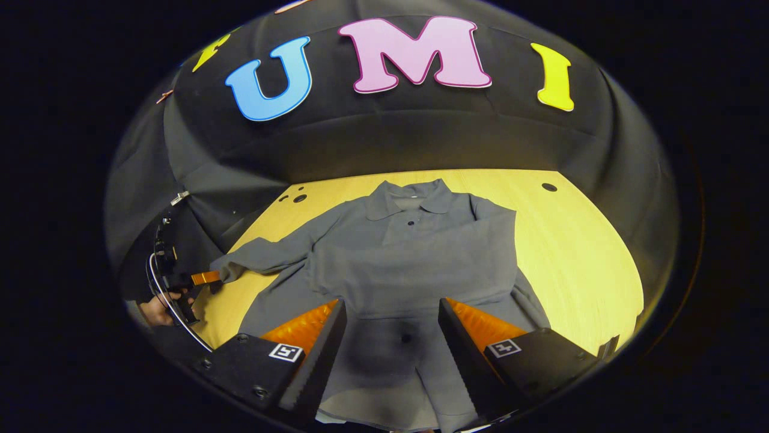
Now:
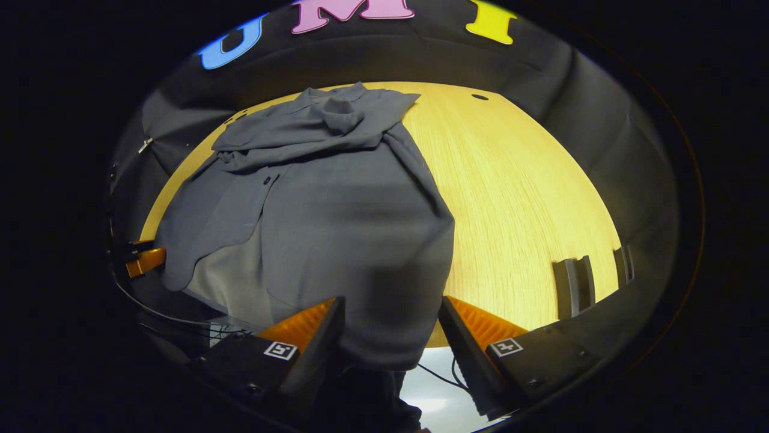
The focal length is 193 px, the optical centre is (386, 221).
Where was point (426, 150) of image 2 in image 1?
[539, 293]
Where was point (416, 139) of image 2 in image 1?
[529, 280]
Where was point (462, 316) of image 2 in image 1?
on the gripper
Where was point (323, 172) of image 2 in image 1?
hidden
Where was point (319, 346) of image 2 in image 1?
on the gripper
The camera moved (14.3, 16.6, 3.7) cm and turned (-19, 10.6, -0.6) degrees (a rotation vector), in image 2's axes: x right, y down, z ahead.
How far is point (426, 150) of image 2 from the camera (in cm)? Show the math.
Same point in image 1: (539, 293)
Lens distortion: too large to triangulate
Estimated depth ≈ 25.5 cm
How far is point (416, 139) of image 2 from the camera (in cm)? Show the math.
Same point in image 1: (529, 280)
Lens distortion: too large to triangulate
Estimated depth ≈ 27.2 cm
